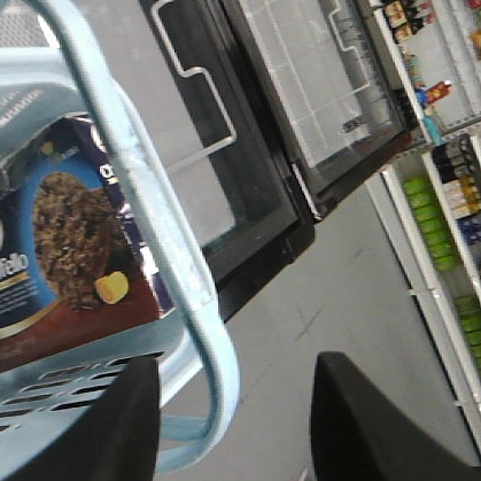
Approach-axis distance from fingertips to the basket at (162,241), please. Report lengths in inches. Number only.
2.5
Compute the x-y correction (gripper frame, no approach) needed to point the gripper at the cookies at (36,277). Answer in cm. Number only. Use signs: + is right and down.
[-11.8, 6.8]
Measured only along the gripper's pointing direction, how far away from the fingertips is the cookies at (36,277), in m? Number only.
0.210
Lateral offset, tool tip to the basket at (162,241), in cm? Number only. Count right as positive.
-2.3
